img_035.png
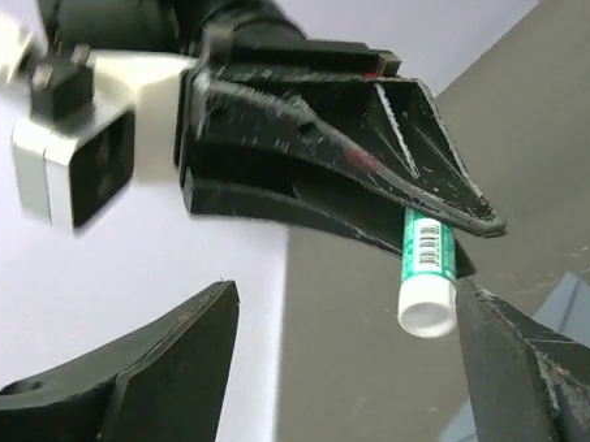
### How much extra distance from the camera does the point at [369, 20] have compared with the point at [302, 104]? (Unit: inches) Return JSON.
{"answer_in": 22.8}

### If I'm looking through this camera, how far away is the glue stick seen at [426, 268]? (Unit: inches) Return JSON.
{"answer_in": 6.7}

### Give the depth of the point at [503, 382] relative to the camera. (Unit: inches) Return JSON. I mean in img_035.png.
{"answer_in": 3.9}

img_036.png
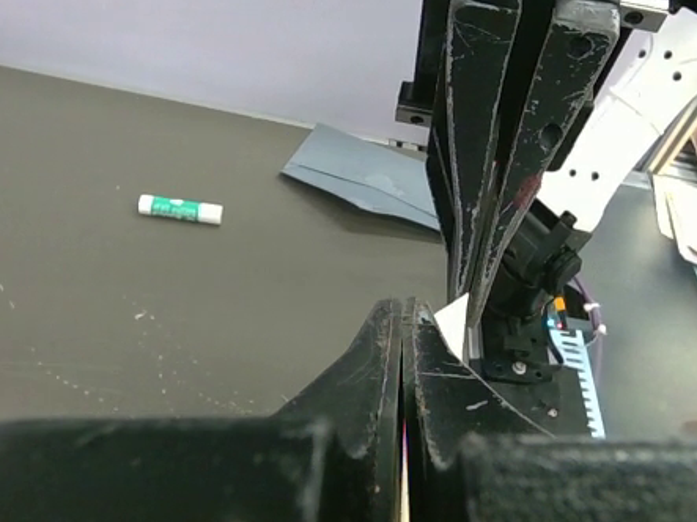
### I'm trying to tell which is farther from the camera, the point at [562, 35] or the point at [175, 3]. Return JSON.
{"answer": "point at [175, 3]"}

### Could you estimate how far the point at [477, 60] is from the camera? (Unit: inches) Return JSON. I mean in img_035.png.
{"answer_in": 29.2}

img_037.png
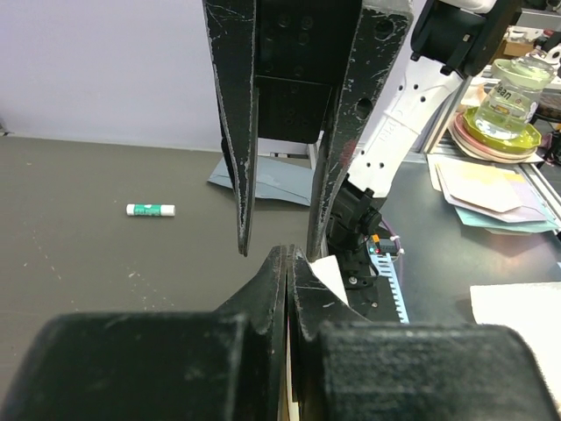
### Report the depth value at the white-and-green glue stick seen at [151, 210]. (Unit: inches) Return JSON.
{"answer_in": 24.2}

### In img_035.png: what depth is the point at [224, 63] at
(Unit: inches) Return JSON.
{"answer_in": 7.6}

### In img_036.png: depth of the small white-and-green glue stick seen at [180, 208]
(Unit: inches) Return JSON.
{"answer_in": 25.4}

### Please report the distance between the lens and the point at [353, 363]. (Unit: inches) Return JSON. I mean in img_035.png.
{"answer_in": 27.2}

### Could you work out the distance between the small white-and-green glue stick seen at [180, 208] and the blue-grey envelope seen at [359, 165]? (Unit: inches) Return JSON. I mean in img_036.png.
{"answer_in": 9.1}

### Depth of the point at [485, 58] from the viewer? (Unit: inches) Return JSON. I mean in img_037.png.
{"answer_in": 16.4}

